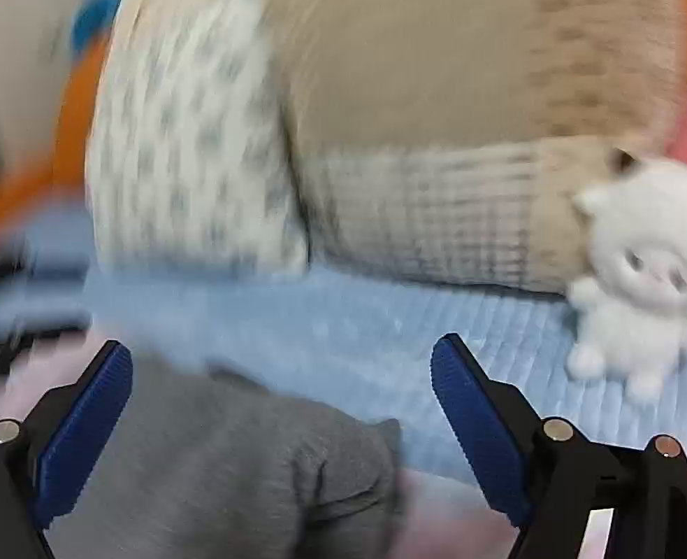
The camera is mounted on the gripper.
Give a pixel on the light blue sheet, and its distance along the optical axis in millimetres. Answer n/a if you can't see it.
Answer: (354, 319), 410 millimeters
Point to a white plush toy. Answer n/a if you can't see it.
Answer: (648, 277)
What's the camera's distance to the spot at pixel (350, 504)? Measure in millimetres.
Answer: ~240 millimeters
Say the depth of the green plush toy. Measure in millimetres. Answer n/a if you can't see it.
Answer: n/a
